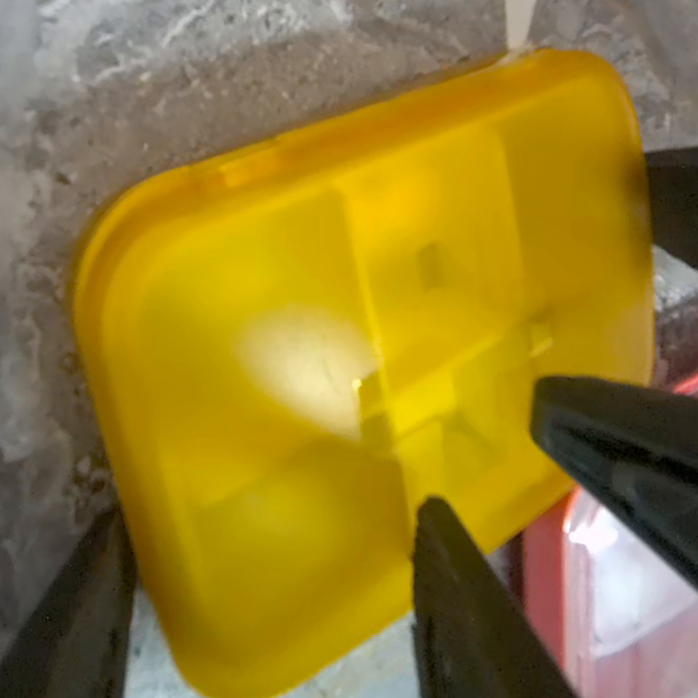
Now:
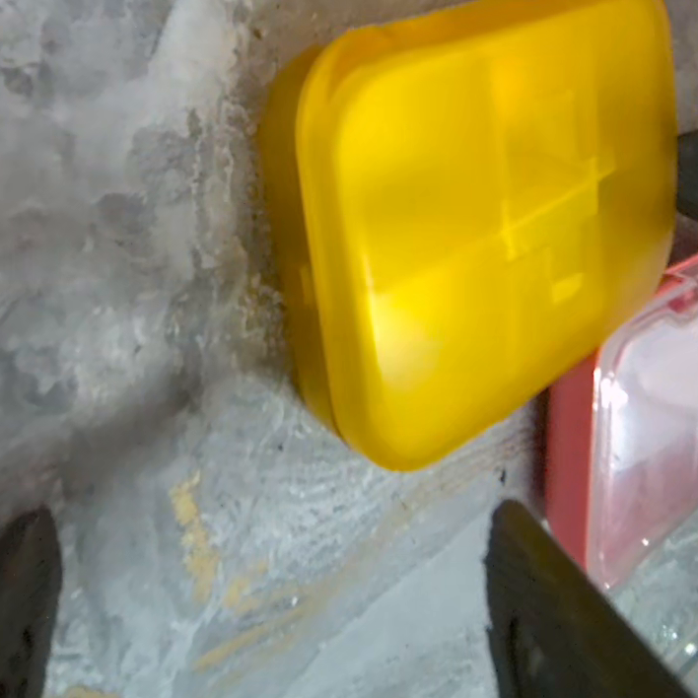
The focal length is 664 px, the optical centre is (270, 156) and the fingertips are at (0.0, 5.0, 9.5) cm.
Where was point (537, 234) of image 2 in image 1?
[439, 397]
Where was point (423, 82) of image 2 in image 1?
[243, 239]
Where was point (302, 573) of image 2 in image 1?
out of view
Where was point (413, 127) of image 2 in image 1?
[231, 296]
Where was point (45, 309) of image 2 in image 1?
out of view
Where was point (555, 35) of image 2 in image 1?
[456, 148]
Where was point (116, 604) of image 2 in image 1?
out of view
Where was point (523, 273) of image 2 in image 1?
[422, 444]
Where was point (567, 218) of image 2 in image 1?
[485, 371]
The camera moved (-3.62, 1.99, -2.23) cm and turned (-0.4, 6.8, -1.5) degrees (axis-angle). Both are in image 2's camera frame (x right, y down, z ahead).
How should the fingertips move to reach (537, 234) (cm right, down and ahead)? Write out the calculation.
In image 1: (439, 397)
Lens distortion: small
With the camera's turn undone = (439, 397) rotated by (0.4, -6.8, 1.5) degrees = (351, 390)
Disparity in x = 351 - 537 = -186 px
Pixels from centre = 351 - 270 = 81 px
Depth = (focal length * move right - pixels from centre * move ahead) / disparity = (664 * (-3.62) - 81 * (-2.23)) / (-186) = (-2403.68 - (-180.63)) / (-186) = -2223.05 / (-186) = 12.0 cm
Right of the camera = (x - centre x) * depth / focal length = (537 - 270) * 12.0 / 664 = 4.8 cm
Down from the camera = (y - centre y) * depth / focal length = (234 - 156) * 12.0 / 664 = 1.4 cm
Offset = (right, down, depth) - fingertips = (4.8, 1.4, 12.0) - (0.0, 5.0, 9.5) = (4.8, -3.6, 2.5) cm
Would the fingertips close on that exact spot? no
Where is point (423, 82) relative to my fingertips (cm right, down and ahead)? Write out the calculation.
In image 1: (243, 239)
Lens distortion: small
With the camera's turn undone = (243, 239) rotated by (0.4, -6.8, 1.5) degrees = (161, 233)
Disparity in x = 161 - 423 = -262 px
Pixels from centre = 161 - 270 = -109 px
Depth = (focal length * move right - pixels from centre * move ahead) / disparity = (664 * (-3.62) - (-109) * (-2.23)) / (-262) = (-2403.68 - 243.07) / (-262) = -2646.75 / (-262) = 10.1 cm
Right of the camera = (x - centre x) * depth / focal length = (423 - 270) * 10.1 / 664 = 2.3 cm
Down from the camera = (y - centre y) * depth / focal length = (82 - 156) * 10.1 / 664 = -1.1 cm
Offset = (right, down, depth) - fingertips = (2.3, -1.1, 10.1) - (0.0, 5.0, 9.5) = (2.3, -6.1, 0.6) cm
Would the fingertips close on that exact spot? no
